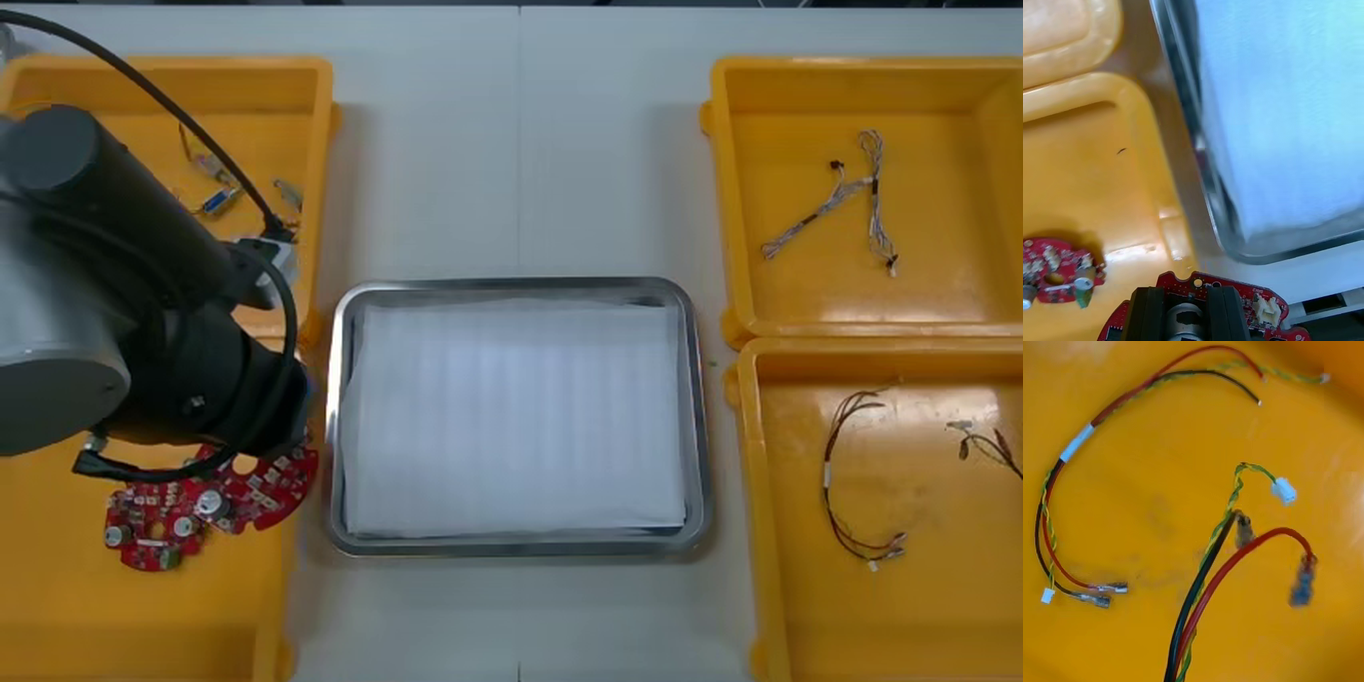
<question>Does the point at column 1250, row 622 lie beyond 11 centimeters of the camera?
Options: Yes | No</question>
<answer>Yes</answer>
<question>So how far away from us is the point at column 1234, row 358 in this picture?
Options: 21.2 centimeters | 39.1 centimeters</question>
<answer>21.2 centimeters</answer>
<question>How far does the camera sit from the point at column 1079, row 681?
Options: 23.7 centimeters | 49.5 centimeters</question>
<answer>23.7 centimeters</answer>
<question>How far off is the point at column 1097, row 613 from whoever took this picture?
Options: 23.0 centimeters | 38.1 centimeters | 104.2 centimeters | 63.0 centimeters</question>
<answer>23.0 centimeters</answer>
<question>Quick one: depth of the point at column 1036, row 424?
Options: 21.4 centimeters | 42.7 centimeters</question>
<answer>21.4 centimeters</answer>
<question>the camera and the point at column 1035, row 440 more than 41 centimeters apart?
Options: No | Yes</question>
<answer>No</answer>
